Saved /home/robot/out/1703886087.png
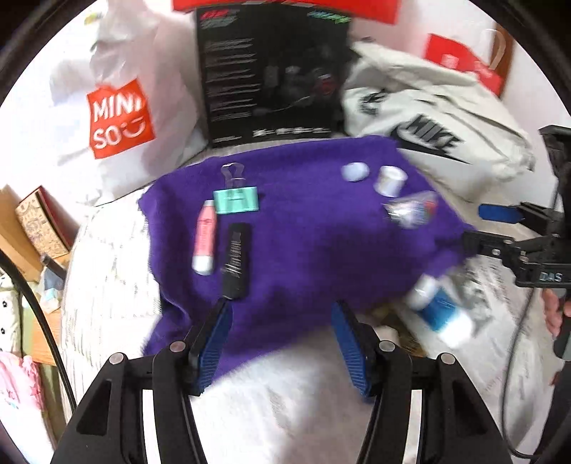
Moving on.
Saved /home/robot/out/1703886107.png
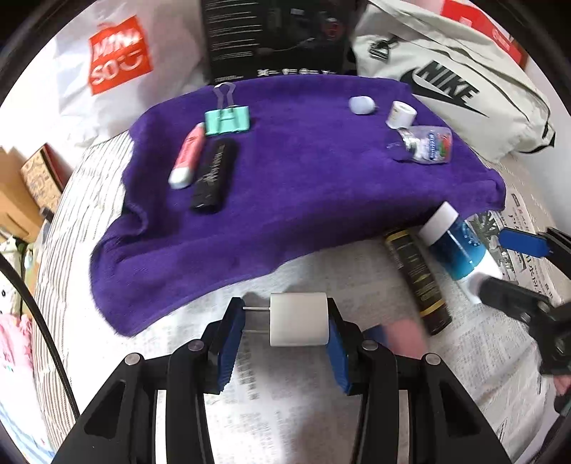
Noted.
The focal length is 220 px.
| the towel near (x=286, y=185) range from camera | 161 millimeters |
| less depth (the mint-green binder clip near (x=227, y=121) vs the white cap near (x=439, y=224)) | the white cap |
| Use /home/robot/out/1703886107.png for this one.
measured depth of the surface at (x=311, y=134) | 191 millimeters |
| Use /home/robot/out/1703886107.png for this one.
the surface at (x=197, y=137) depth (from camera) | 175 millimeters |
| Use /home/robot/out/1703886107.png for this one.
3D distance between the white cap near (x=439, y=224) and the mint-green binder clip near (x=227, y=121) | 203 millimeters |
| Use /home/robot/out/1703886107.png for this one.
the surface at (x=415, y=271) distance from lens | 125 millimeters |
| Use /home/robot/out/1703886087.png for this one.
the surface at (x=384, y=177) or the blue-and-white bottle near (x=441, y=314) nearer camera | the blue-and-white bottle near (x=441, y=314) |
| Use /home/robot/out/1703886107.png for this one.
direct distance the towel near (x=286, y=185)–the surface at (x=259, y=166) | 31 millimeters |
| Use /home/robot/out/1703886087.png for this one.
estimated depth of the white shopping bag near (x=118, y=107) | 142 millimeters |
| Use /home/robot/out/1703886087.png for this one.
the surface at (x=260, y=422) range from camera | 130 millimeters |
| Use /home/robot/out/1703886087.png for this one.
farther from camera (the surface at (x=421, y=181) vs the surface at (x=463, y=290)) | the surface at (x=421, y=181) |
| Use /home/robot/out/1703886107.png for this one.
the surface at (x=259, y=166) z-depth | 170 millimeters |
